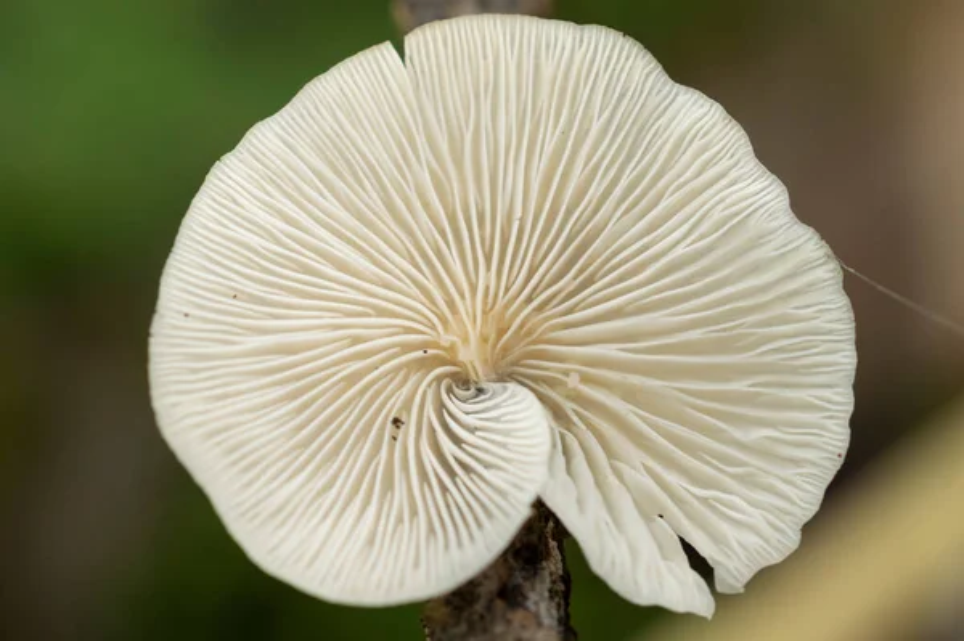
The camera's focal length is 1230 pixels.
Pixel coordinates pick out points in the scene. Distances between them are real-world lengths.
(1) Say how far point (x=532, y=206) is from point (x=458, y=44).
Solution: 0.6 cm
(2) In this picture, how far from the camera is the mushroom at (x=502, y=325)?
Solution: 4.5 cm
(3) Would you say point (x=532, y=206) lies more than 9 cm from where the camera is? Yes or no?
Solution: no
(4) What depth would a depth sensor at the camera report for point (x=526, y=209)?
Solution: 4.5 cm
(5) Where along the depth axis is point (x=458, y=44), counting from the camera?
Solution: 4.3 cm
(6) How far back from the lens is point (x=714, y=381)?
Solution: 4.6 cm
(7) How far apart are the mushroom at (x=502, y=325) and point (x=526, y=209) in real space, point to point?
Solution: 0.4 cm
